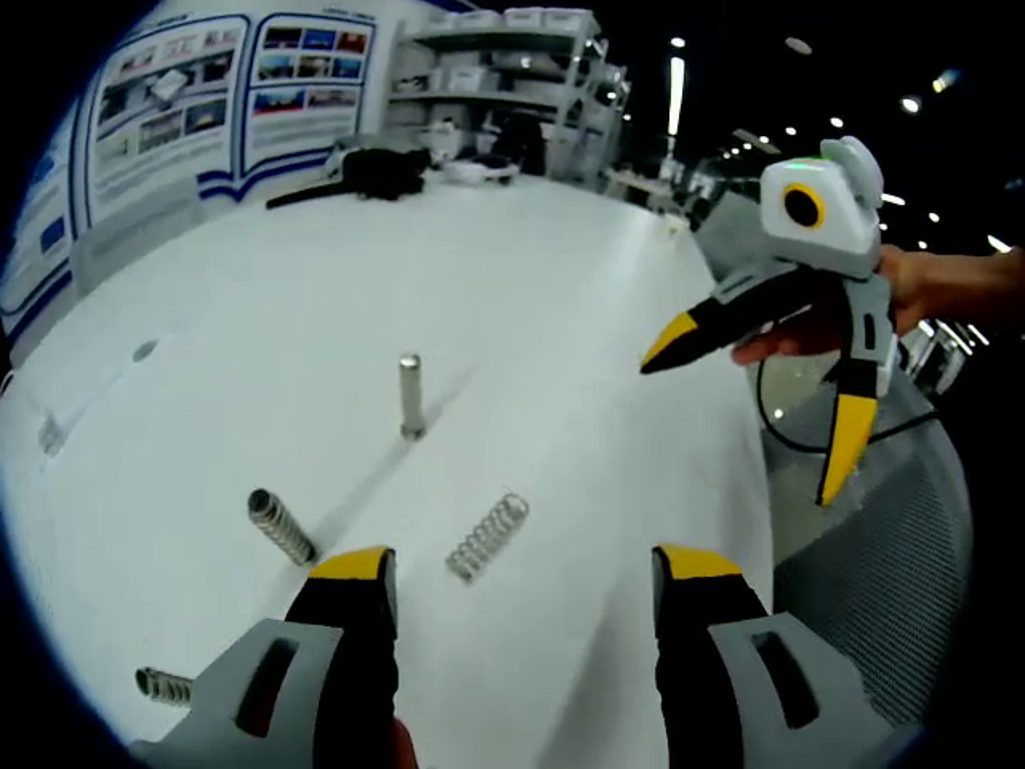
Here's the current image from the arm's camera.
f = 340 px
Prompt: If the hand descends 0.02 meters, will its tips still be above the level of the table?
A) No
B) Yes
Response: B

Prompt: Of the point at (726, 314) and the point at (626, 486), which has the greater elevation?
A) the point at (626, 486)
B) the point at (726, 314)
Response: B

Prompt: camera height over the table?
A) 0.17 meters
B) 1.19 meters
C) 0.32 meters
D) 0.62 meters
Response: A

